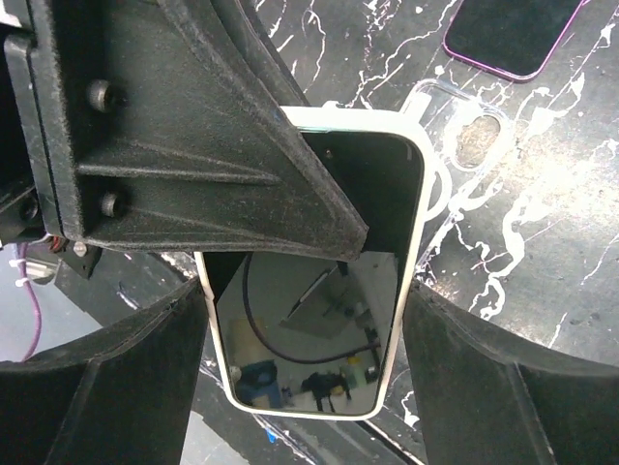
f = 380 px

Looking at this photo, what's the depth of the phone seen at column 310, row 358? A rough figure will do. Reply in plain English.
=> Somewhere near 156 mm.
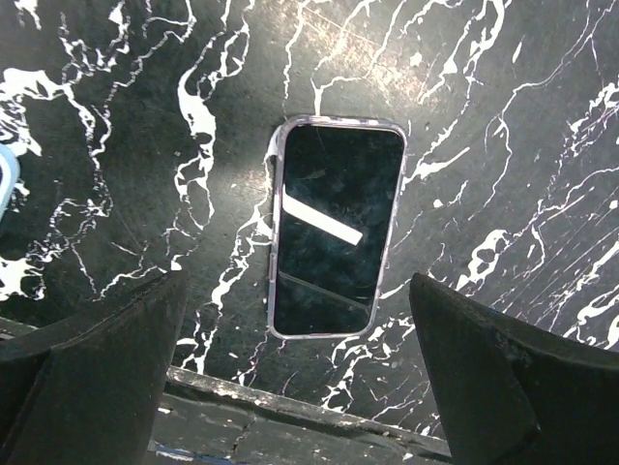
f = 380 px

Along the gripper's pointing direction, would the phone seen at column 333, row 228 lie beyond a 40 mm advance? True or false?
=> true
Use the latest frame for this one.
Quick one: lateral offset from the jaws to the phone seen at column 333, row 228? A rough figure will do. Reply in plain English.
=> 21 mm right, approximately.
